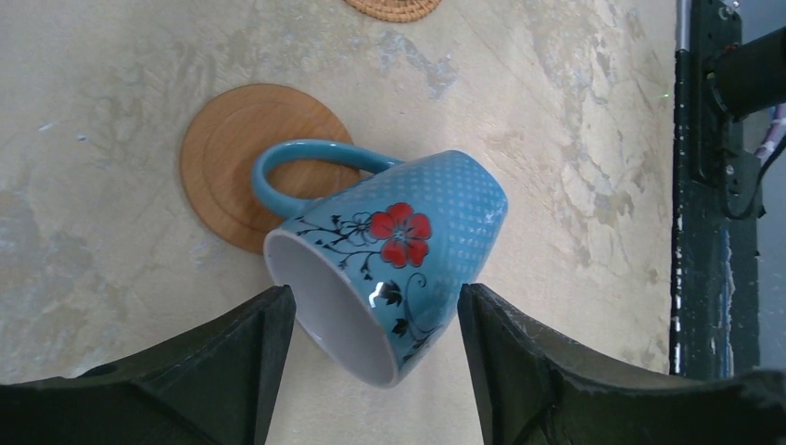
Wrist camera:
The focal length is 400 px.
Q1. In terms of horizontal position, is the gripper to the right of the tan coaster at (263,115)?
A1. Yes

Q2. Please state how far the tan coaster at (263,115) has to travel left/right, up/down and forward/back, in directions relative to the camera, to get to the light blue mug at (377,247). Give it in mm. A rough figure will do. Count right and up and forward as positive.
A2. (63, -66, -63)

